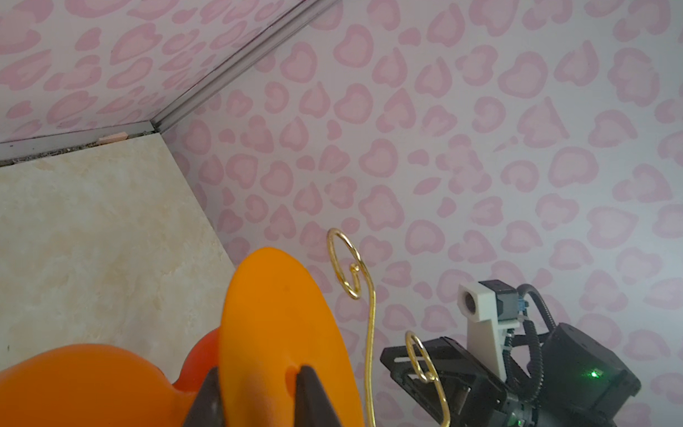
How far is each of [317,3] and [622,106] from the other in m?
0.521

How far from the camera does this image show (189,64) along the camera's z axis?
0.568m

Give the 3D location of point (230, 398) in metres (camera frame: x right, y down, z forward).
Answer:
(-0.025, 0.037, 0.081)

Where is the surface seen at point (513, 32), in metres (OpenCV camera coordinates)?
(0.276, -0.285, 0.674)

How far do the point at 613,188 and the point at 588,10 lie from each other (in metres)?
0.278

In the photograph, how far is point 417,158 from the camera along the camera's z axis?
74.4cm

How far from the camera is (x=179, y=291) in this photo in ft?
1.873

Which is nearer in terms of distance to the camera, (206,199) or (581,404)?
(581,404)

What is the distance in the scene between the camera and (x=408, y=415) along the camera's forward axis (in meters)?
0.894

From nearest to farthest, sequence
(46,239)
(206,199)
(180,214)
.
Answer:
(46,239), (180,214), (206,199)

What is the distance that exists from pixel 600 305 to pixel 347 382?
0.803 metres

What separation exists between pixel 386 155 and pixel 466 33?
0.772 ft

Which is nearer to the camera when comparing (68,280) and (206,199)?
(68,280)

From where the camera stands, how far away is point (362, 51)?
27.07 inches

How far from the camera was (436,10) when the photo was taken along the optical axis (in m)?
0.664

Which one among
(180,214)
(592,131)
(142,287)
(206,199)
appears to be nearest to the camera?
(142,287)

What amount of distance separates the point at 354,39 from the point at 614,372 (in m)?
0.550

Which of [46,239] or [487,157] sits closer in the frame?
[46,239]

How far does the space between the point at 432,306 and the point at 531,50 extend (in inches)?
18.55

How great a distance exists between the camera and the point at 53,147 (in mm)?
445

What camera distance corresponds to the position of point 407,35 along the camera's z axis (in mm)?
677

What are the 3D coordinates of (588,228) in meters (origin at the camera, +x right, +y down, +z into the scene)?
(0.413, 0.017, 0.767)

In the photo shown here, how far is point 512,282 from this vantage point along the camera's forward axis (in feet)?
2.632
